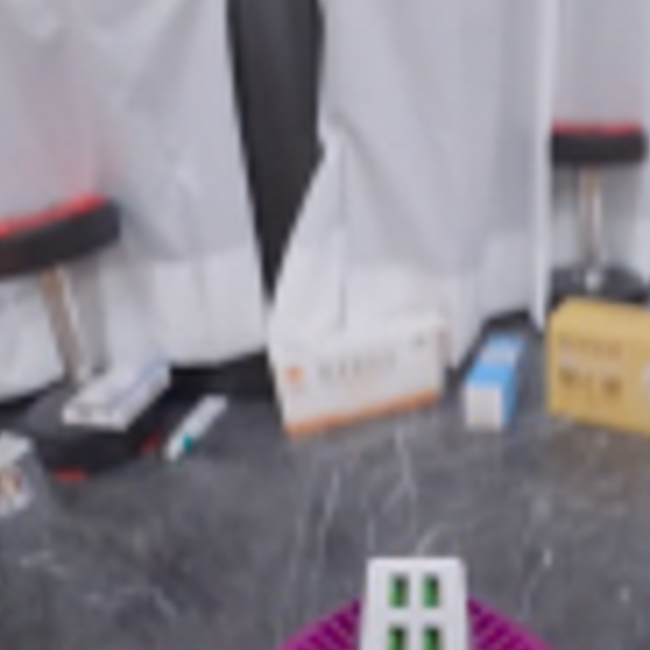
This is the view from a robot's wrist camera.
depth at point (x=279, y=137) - 618 mm
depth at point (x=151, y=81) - 559 mm
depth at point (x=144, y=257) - 661 mm
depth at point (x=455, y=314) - 675 mm
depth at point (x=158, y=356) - 685 mm
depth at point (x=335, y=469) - 556 mm
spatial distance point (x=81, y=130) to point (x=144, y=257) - 159 mm
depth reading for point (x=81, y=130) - 584 mm
